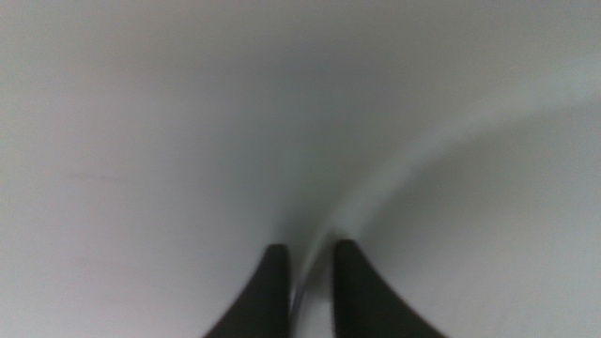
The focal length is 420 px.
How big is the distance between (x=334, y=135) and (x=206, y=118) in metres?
0.03

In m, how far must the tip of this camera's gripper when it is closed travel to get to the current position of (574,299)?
0.07

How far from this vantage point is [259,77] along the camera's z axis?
103 mm

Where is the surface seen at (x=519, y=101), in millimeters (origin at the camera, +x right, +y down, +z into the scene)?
(54, -17, 106)

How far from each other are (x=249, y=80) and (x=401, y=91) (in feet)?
0.12

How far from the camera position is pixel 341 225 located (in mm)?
111

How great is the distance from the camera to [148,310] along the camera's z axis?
0.12 metres

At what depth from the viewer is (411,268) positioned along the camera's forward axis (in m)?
0.12

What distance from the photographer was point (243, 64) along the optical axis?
0.335 ft

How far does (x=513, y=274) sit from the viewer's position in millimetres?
118

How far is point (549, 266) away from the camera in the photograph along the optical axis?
117mm

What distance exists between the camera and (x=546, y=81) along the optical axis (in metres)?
0.10

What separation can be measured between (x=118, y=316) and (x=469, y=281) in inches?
3.78

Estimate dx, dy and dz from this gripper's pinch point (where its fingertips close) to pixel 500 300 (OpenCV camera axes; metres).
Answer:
(0.052, 0.006, 0.000)

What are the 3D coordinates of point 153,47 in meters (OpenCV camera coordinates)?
(-0.035, -0.029, 0.102)

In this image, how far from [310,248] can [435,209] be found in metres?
0.03

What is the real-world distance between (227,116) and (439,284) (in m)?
0.07

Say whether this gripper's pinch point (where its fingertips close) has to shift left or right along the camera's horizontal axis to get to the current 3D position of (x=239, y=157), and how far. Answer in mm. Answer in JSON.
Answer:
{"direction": "left", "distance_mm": 19}

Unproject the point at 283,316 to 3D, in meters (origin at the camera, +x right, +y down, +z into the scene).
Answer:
(-0.004, 0.032, 0.093)

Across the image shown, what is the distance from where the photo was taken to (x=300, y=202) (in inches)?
4.28

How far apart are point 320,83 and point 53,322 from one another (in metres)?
0.10
